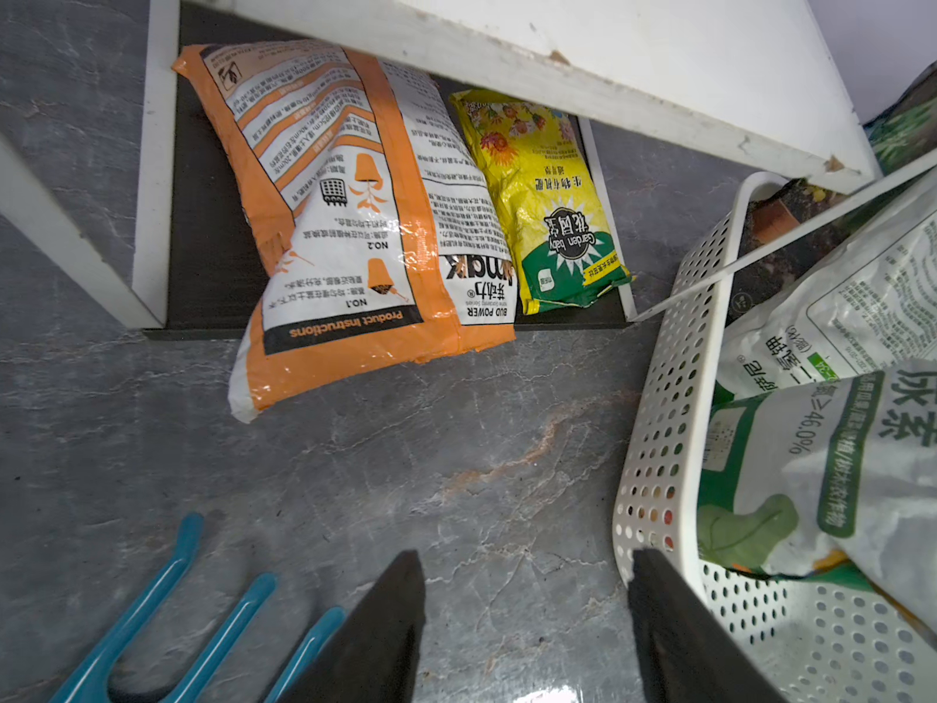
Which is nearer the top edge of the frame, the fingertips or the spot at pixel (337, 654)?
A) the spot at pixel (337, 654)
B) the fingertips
B
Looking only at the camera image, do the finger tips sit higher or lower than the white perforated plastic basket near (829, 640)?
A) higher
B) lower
A
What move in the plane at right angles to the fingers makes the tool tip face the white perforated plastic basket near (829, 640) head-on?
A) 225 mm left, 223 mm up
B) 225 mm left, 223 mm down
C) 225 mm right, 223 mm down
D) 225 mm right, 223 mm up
C
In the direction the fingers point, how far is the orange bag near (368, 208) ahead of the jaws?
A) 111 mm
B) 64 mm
A
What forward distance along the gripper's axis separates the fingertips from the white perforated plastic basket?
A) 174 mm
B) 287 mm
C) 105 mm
C
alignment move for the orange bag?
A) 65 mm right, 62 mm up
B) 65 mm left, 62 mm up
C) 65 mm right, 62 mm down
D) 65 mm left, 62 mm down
B
